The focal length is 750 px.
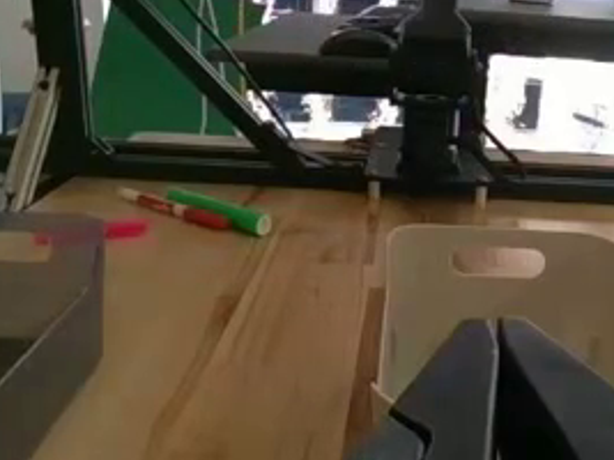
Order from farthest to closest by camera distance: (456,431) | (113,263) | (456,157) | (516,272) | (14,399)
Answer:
(456,157) → (113,263) → (516,272) → (14,399) → (456,431)

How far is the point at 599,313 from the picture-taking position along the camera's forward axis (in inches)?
16.80

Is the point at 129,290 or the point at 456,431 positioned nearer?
the point at 456,431

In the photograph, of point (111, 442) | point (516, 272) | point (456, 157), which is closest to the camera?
point (111, 442)

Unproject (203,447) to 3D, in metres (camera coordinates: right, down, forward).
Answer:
(-0.050, 0.109, 0.389)

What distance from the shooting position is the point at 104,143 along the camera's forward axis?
806 mm

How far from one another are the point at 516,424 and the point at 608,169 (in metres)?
0.76

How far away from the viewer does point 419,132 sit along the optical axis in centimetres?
74.4

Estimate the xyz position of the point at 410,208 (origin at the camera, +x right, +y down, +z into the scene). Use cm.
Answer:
(10.2, -2.1, 71.6)

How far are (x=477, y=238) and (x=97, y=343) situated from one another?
0.23 m

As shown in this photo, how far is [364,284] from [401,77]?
24.1 centimetres

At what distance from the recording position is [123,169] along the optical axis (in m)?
0.79

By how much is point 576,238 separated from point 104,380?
11.27 inches

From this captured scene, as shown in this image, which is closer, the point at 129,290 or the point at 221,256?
the point at 129,290

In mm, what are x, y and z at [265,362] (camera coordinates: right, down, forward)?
(-23, 80, 462)

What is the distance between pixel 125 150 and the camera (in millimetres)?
822

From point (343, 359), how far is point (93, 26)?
1.541 feet

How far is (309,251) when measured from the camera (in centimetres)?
62.2

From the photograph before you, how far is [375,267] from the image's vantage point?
1.937 ft

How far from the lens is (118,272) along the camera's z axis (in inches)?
23.12

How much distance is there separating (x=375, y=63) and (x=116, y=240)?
60.2 centimetres

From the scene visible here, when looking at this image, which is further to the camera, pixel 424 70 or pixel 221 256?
pixel 424 70

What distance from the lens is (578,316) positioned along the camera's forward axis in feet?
1.44
